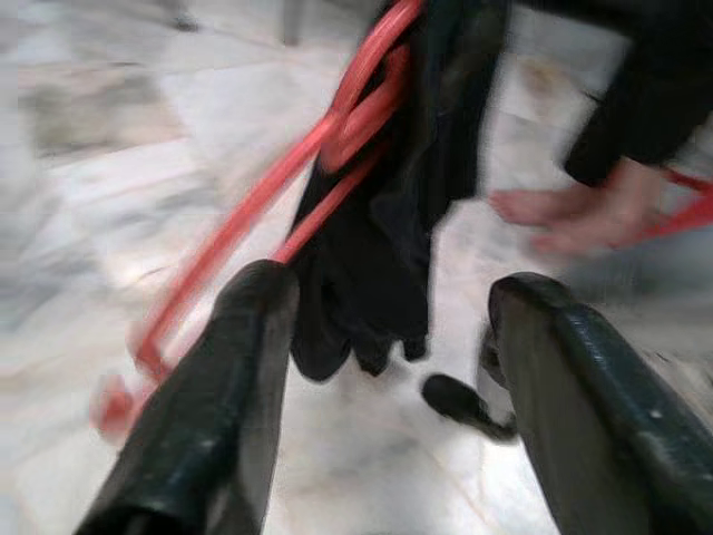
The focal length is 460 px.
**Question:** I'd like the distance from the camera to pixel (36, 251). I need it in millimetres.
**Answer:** 897 mm.

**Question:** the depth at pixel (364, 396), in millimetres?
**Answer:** 822 mm.

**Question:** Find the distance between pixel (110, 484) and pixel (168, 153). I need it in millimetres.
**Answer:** 1056 mm.

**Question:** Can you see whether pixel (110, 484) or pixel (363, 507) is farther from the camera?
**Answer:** Pixel (363, 507).

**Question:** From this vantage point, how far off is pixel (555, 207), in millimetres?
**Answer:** 1008 mm.

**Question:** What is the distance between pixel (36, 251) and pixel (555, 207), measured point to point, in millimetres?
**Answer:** 1095 mm.

